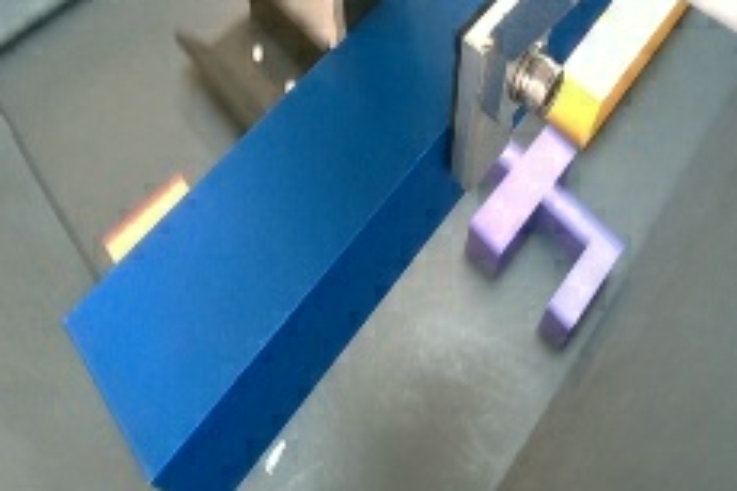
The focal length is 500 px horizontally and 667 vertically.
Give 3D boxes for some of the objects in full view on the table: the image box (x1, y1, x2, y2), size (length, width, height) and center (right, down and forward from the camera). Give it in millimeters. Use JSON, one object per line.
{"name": "purple plastic piece", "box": [468, 128, 625, 347], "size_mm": [108, 106, 31], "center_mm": [139, -18, 392]}

